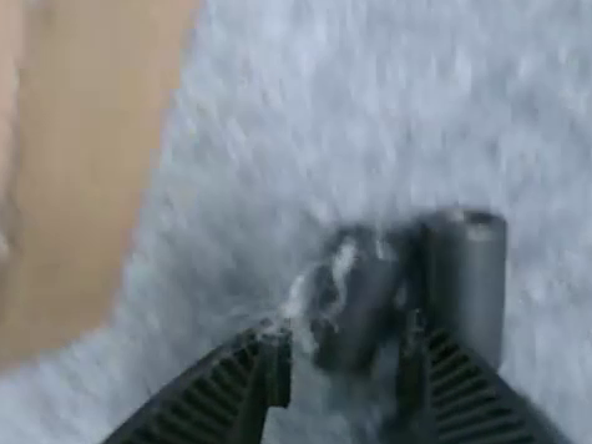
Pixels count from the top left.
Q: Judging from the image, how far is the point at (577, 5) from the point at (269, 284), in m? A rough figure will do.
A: roughly 0.08 m
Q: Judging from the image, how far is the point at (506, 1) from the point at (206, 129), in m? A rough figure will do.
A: roughly 0.07 m
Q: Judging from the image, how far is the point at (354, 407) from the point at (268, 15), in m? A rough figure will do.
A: roughly 0.09 m
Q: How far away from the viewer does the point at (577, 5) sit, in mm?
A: I'd estimate 96 mm.
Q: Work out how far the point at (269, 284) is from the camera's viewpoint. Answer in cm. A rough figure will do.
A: About 13 cm.
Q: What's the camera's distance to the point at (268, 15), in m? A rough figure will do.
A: About 0.12 m from the camera.
